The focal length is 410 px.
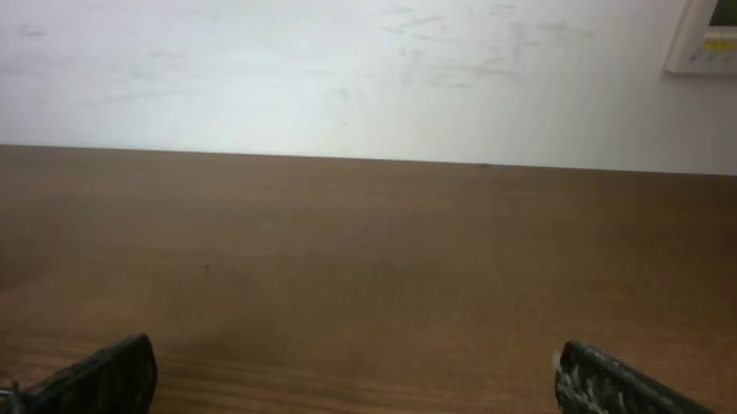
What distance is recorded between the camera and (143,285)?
1.217 ft

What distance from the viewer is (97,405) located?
0.241ft

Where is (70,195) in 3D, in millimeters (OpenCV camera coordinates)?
(-381, -15, 515)

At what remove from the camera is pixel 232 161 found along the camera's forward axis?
61.9cm

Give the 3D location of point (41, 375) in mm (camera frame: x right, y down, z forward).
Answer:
(-233, 120, 286)

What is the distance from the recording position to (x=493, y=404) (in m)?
0.28

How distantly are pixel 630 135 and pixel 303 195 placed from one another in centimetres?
46.5

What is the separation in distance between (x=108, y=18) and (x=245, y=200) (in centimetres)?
33.1

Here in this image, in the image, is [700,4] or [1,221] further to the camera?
[700,4]

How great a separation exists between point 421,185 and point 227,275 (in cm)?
28.3

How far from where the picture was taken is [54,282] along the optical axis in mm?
372

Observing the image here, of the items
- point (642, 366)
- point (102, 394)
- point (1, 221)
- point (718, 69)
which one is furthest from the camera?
point (718, 69)

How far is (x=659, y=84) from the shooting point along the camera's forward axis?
0.55 metres

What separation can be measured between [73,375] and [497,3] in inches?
22.50

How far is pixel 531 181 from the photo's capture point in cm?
57.6

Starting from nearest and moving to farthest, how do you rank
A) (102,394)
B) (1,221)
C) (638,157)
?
(102,394), (1,221), (638,157)

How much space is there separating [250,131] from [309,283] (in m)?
0.33

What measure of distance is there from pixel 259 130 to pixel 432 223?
31.2cm

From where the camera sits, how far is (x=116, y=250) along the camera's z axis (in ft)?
1.37

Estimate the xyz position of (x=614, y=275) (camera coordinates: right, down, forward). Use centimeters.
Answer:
(23.6, 6.6, 40.0)

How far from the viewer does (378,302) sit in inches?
14.16

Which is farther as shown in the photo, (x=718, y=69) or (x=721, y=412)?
(x=718, y=69)

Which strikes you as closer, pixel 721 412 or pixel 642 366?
pixel 721 412
